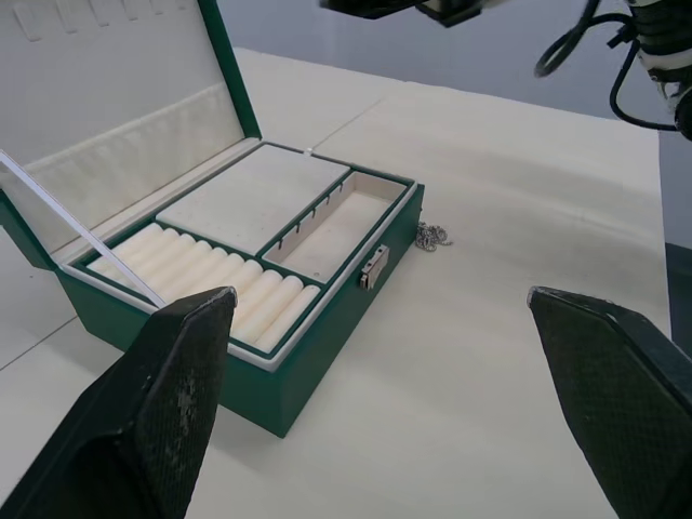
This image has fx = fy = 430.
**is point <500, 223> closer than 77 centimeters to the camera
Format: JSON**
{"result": true}

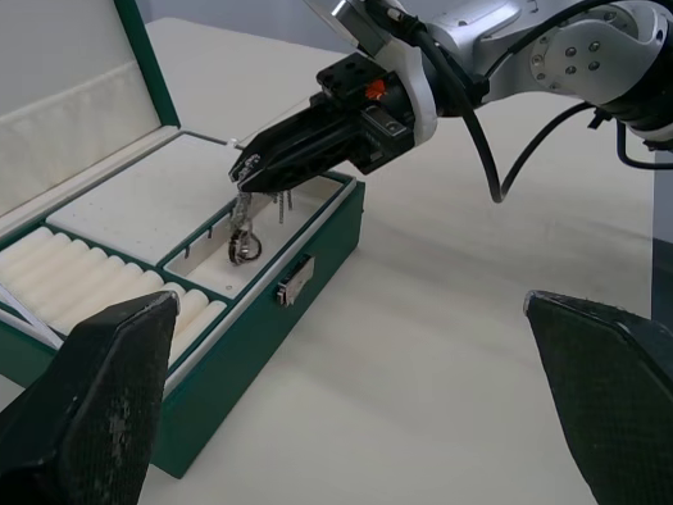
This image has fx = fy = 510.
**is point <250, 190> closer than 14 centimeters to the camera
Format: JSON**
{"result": false}

